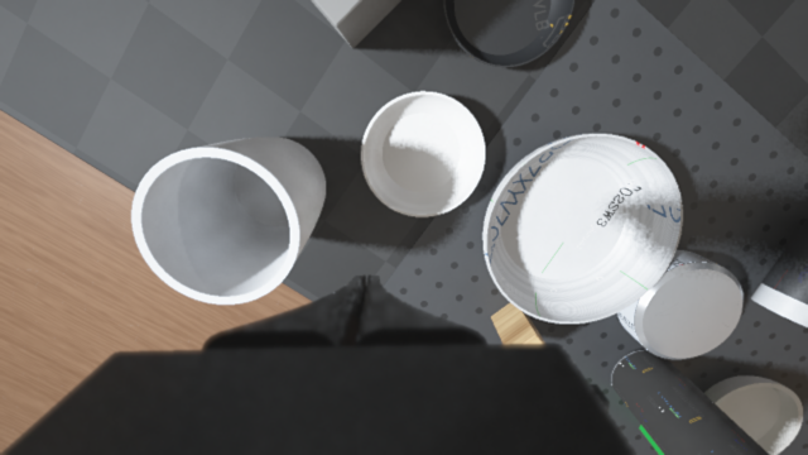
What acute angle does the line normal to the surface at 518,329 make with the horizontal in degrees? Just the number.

0

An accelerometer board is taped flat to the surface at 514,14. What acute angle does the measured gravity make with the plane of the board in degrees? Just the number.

90

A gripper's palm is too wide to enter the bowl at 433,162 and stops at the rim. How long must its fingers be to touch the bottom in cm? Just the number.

1.9

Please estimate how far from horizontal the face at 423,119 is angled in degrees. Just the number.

2

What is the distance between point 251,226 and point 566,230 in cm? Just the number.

24.4

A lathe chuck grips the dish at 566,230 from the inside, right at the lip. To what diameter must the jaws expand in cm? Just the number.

13.8

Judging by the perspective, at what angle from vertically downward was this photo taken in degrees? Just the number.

17

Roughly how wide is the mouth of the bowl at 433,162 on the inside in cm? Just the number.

8.3

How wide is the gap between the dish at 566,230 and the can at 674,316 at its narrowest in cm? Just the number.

0.5

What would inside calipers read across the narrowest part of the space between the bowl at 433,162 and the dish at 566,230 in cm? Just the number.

1.4

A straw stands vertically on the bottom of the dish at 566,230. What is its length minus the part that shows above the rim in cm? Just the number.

3.5

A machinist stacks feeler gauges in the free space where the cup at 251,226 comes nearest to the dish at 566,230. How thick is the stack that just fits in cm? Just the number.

11.4

